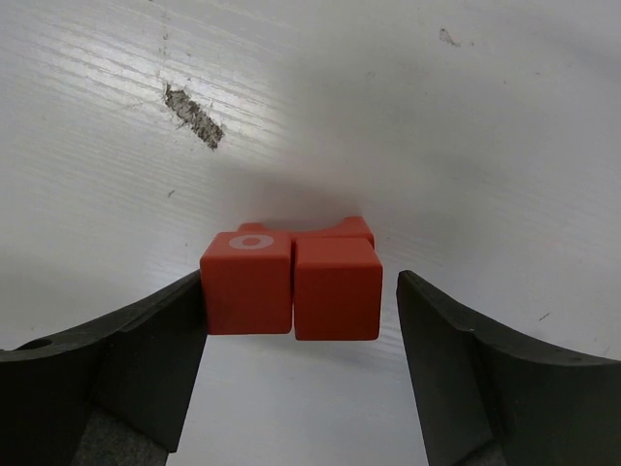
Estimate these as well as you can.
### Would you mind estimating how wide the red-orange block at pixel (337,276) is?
29 millimetres

